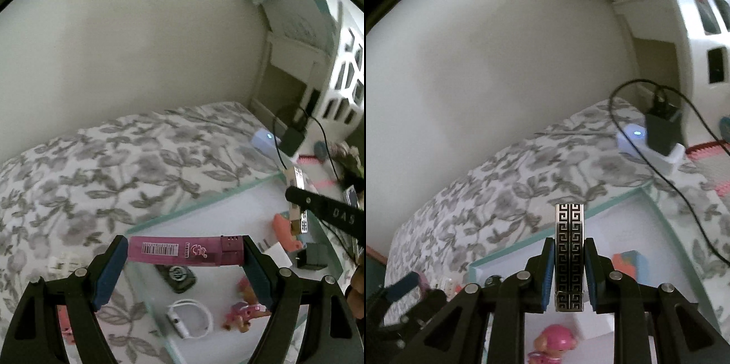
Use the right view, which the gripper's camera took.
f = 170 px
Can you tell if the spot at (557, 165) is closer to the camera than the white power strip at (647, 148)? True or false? false
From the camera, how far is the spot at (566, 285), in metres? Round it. about 0.10 metres
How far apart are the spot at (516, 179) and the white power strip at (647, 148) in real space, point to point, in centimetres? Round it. about 26 centimetres
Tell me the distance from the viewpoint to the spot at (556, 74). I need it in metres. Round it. about 0.40 metres
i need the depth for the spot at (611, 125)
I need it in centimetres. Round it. about 34 centimetres
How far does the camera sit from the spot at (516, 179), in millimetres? about 367 millimetres
